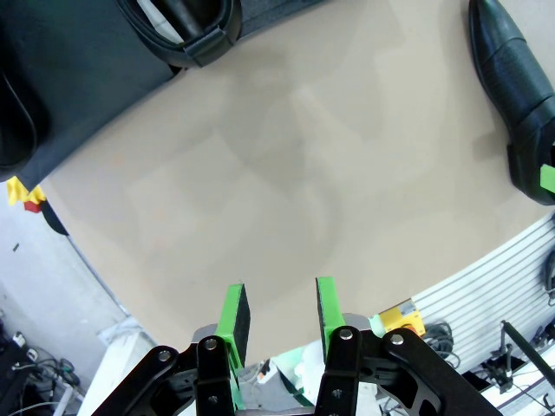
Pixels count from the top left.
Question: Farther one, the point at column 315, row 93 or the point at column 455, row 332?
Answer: the point at column 455, row 332

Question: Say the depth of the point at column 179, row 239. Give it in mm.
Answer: ~366 millimetres

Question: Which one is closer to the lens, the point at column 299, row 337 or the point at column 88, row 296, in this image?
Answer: the point at column 299, row 337

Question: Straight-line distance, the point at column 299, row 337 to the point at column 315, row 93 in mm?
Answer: ~331 millimetres

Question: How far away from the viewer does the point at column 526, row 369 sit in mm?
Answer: ~690 millimetres

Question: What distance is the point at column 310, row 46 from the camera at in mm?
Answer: ~289 millimetres

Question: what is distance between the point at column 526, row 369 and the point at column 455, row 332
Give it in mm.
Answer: ~430 millimetres

